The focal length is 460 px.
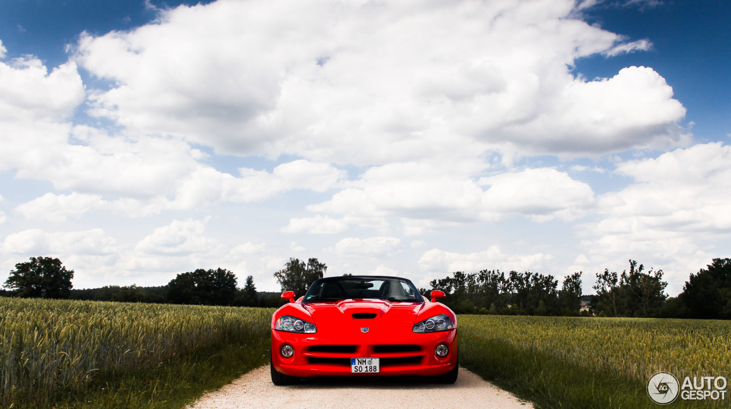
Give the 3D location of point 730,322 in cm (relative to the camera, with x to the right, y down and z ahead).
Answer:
(2773, 893, 3519)

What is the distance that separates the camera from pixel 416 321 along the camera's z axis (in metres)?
5.66

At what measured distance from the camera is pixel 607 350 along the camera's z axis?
26.4 ft

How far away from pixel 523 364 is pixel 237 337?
20.1 ft

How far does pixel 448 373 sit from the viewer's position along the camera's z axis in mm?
5816

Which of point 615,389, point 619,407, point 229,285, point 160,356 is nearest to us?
point 619,407

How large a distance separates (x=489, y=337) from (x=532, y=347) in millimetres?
2685

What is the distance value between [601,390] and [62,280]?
73.8m

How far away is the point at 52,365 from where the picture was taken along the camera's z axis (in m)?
4.77

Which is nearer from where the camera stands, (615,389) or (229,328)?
(615,389)

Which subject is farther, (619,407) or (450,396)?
(450,396)

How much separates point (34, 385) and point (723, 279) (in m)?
95.3

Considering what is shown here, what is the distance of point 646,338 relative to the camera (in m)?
10.2

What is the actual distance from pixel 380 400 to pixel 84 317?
5242mm

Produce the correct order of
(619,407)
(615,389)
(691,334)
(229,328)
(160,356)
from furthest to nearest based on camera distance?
(691,334) → (229,328) → (160,356) → (615,389) → (619,407)

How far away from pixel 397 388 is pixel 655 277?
86.0m

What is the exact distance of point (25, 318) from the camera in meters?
6.48

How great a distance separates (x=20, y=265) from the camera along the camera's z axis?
6206cm

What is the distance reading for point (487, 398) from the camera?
5098 mm

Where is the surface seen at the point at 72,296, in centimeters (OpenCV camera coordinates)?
(-4303, 1349, 6800)

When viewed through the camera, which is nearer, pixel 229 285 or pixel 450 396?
pixel 450 396

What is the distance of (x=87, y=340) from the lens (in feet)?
17.6

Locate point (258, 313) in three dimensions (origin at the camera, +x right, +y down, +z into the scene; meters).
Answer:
(-3.46, 3.52, 14.96)
